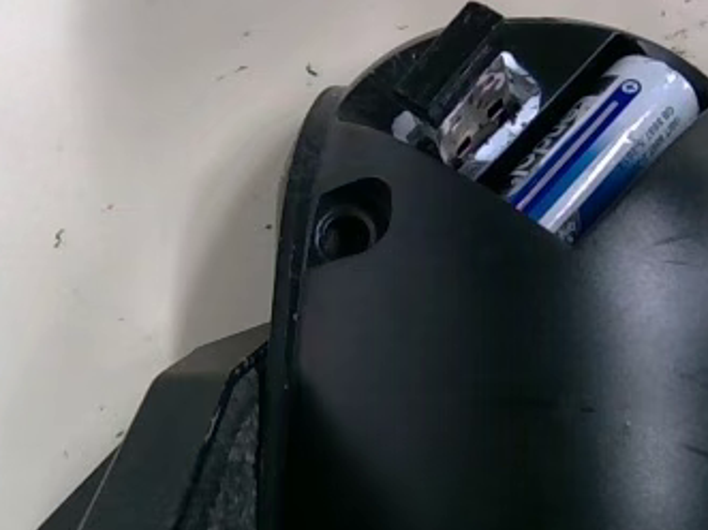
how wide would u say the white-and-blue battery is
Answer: around 11 mm
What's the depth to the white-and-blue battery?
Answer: around 92 mm
